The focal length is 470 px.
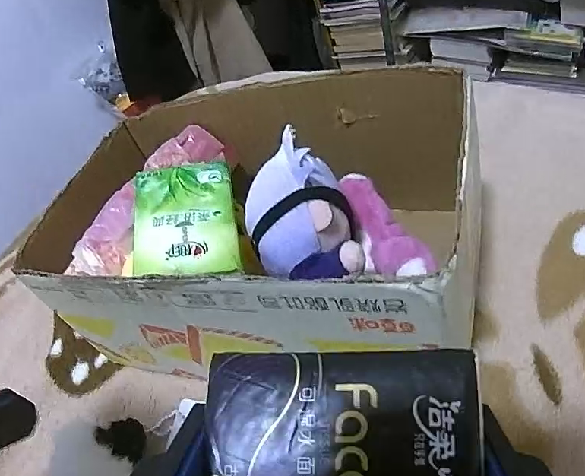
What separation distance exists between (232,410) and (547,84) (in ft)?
3.628

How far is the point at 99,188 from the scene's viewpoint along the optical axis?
0.985 ft

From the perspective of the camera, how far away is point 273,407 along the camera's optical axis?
9.4 cm

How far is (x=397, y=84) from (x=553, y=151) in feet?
0.558

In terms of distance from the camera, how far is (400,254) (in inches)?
8.15

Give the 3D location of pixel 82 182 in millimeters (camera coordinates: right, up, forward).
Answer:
(-139, 39, 287)

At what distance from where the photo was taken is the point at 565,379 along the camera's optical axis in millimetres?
199

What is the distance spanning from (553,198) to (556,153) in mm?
58

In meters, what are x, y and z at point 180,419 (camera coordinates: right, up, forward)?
(-0.068, -0.104, 0.256)

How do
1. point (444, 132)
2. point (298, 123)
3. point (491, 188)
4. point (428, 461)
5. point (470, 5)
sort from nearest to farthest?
1. point (428, 461)
2. point (444, 132)
3. point (298, 123)
4. point (491, 188)
5. point (470, 5)

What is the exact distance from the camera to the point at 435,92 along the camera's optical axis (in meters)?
0.238

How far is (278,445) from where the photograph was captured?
89 mm

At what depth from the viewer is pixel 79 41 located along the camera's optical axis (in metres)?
1.165

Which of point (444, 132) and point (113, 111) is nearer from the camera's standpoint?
point (444, 132)

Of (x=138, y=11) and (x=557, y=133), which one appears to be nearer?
(x=557, y=133)

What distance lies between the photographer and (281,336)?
7.66 inches

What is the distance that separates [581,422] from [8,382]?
1.339 feet

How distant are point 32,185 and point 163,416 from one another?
1159 millimetres

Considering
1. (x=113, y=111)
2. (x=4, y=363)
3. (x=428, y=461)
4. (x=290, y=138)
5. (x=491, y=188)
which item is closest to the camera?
(x=428, y=461)

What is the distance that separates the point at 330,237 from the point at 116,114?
4.018 feet

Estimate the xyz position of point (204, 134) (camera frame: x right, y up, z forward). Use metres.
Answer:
(-0.058, 0.068, 0.301)

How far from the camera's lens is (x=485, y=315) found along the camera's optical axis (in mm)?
243

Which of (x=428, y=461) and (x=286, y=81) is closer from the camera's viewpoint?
(x=428, y=461)
